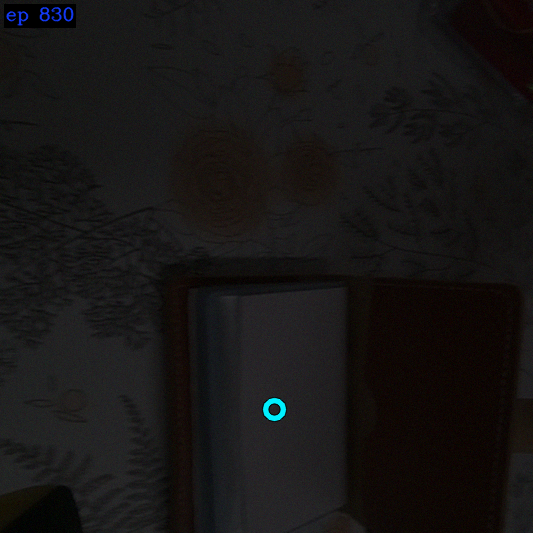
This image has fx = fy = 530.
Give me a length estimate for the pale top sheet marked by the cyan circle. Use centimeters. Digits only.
9
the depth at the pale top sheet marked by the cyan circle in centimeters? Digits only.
19
